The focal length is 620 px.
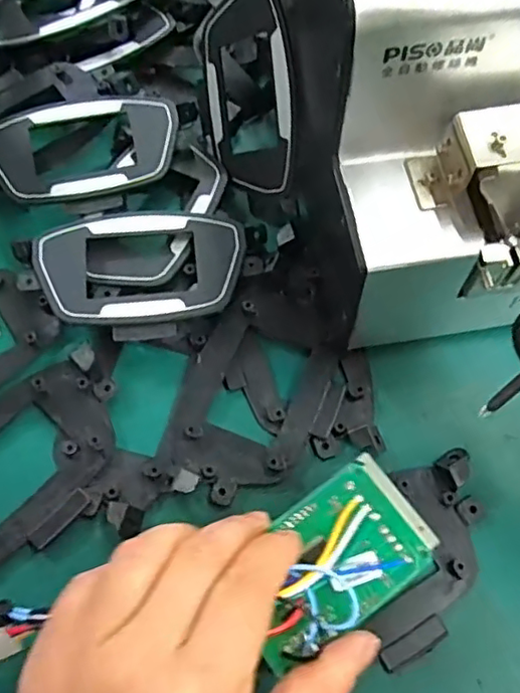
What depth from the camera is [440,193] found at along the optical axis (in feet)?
0.808

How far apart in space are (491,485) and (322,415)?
83mm

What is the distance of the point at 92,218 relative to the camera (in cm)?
32.1

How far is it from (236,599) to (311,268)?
6.87 inches

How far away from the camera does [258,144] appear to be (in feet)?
1.186

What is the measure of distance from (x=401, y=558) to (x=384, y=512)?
0.019 metres

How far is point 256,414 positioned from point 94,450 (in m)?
0.077

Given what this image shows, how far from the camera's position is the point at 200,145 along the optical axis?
1.147 ft

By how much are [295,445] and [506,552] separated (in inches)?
4.10

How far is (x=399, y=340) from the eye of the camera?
304mm

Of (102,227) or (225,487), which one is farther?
(102,227)

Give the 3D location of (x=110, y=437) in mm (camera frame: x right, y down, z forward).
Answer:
(-70, 42, 289)

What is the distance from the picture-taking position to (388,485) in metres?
0.253

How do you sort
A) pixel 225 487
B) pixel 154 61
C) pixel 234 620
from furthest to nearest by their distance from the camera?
pixel 154 61 → pixel 225 487 → pixel 234 620

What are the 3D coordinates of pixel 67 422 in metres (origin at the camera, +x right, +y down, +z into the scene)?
(-0.090, 0.036, 0.290)

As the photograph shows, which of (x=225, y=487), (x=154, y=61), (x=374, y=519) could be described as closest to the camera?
(x=374, y=519)

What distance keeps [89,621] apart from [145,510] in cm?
7.6

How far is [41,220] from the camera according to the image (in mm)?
348

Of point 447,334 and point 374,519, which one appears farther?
point 447,334

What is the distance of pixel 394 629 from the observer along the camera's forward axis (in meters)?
0.252

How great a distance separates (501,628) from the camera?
254 millimetres

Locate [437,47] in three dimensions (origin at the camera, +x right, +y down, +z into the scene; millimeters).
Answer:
(61, -103, 214)

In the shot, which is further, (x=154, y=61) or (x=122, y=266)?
(x=154, y=61)
